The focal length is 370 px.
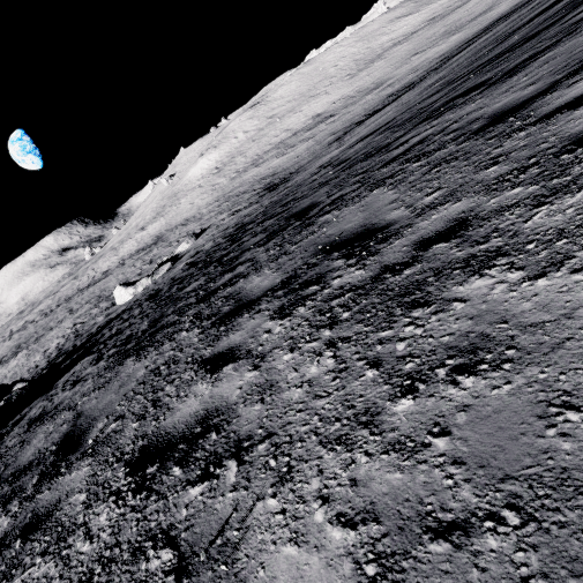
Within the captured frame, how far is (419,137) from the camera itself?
21.6ft

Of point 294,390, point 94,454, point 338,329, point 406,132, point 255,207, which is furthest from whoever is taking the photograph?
point 255,207

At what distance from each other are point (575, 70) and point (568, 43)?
1.97 meters

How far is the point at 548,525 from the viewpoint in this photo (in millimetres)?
1025

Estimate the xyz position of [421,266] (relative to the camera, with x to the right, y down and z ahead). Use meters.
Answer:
(0.94, -0.19, 2.65)

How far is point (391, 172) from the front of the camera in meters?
5.64

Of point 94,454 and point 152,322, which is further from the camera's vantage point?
point 152,322

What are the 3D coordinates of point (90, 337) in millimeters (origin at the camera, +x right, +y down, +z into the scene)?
(-9746, 2206, 17961)

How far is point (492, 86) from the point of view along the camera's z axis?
20.8ft

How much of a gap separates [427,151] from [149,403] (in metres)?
4.91

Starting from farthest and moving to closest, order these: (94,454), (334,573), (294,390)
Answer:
1. (94,454)
2. (294,390)
3. (334,573)

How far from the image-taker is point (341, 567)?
1.29 metres

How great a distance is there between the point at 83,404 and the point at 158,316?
3.02 m

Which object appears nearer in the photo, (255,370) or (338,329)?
(338,329)

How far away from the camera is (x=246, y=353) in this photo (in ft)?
11.0

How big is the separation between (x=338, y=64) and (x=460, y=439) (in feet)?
249

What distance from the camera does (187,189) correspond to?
228 ft

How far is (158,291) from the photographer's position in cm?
1493

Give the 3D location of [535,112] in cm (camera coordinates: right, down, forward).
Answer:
(254, -187, 382)

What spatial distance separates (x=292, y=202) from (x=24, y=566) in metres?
9.61

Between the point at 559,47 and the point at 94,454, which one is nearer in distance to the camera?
the point at 94,454

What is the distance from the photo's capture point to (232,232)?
54.0ft

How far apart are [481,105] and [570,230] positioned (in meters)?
4.63
